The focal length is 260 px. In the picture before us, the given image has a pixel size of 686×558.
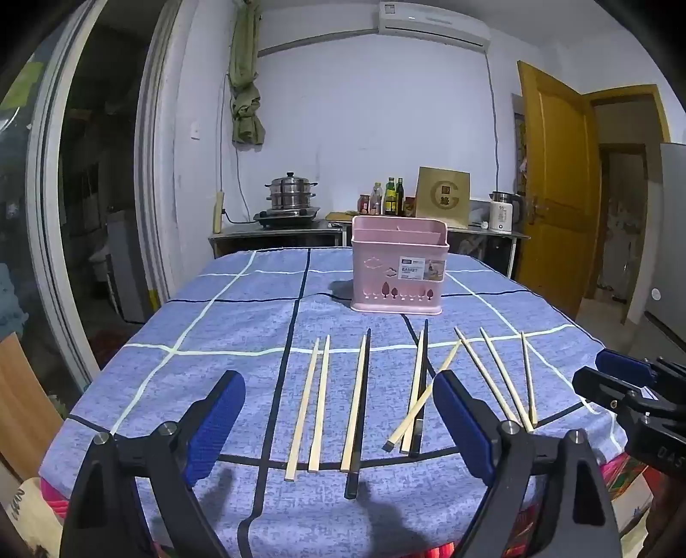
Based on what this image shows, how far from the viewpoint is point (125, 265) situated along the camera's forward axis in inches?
53.24

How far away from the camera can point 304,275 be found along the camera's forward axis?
56.5 cm

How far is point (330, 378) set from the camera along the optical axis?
26.6 centimetres

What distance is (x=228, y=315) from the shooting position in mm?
388

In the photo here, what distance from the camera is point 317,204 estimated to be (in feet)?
5.61

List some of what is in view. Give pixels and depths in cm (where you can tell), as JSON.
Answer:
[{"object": "pink utensil basket", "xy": [398, 268], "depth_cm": 38.1}, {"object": "steel steamer pot", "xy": [291, 193], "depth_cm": 138.7}, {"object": "blue checked tablecloth", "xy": [240, 326], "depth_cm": 35.8}, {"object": "brown box", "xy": [443, 198], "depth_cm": 122.2}, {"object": "white kettle", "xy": [503, 210], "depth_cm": 120.5}, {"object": "yellow door", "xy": [557, 185]}]

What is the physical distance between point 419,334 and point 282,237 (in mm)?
1259

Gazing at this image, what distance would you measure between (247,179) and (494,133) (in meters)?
1.84

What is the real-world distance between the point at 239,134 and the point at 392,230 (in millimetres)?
1603

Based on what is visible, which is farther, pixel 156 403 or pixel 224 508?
pixel 156 403

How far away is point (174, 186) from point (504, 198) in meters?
1.71

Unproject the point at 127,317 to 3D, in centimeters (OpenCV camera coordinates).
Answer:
(-163.0, 13.3, 154.0)

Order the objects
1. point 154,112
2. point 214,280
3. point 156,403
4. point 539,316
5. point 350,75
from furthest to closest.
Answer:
point 350,75, point 154,112, point 214,280, point 539,316, point 156,403

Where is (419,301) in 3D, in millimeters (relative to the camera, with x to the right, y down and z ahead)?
(124, 2, 398)

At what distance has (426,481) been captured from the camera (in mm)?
151

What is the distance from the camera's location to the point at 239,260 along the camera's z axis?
2.204 feet

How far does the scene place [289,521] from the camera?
122 mm

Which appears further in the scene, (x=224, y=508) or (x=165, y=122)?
(x=165, y=122)
